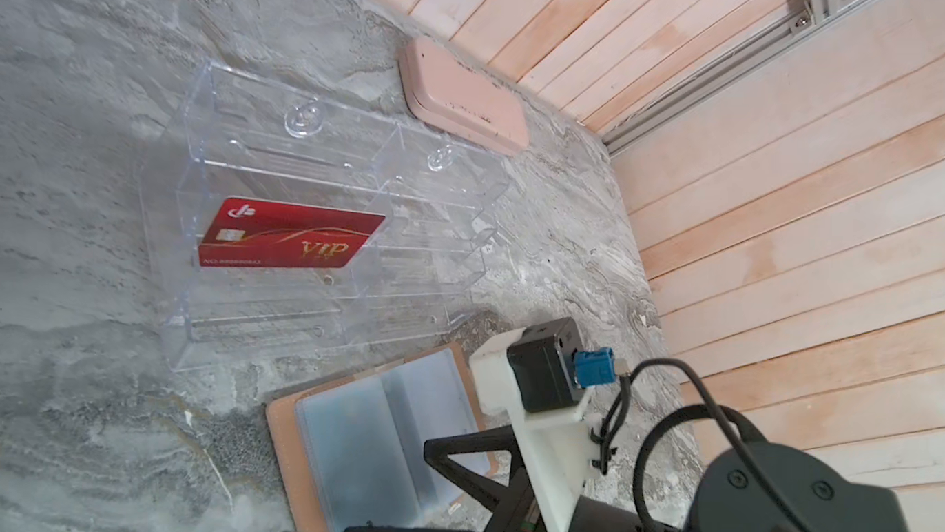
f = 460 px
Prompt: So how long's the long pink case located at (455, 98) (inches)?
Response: 6.2

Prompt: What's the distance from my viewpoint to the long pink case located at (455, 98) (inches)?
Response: 17.7

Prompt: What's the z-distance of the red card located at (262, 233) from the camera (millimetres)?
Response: 233

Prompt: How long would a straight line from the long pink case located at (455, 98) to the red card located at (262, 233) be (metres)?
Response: 0.266

